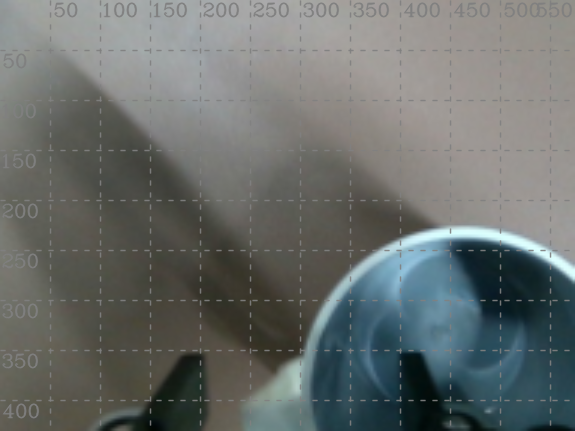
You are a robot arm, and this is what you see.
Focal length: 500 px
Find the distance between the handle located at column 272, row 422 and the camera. Somewhere near 19.7 centimeters.
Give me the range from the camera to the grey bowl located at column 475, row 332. The camera is 19.4 centimeters from the grey bowl located at column 475, row 332.
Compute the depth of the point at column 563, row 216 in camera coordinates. The camera is 20.0 centimeters from the point at column 563, row 216.
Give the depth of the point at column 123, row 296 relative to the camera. I'd say 24.3 centimeters.
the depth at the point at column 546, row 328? Looks like 17.4 centimeters.
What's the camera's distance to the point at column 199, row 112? Looks like 24.0 centimeters.
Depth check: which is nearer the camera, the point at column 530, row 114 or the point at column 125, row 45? The point at column 530, row 114 is in front.
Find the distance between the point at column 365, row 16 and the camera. I'd say 22.5 centimeters.
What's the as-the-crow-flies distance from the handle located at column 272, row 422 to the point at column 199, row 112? Somewhere around 14.0 centimeters.
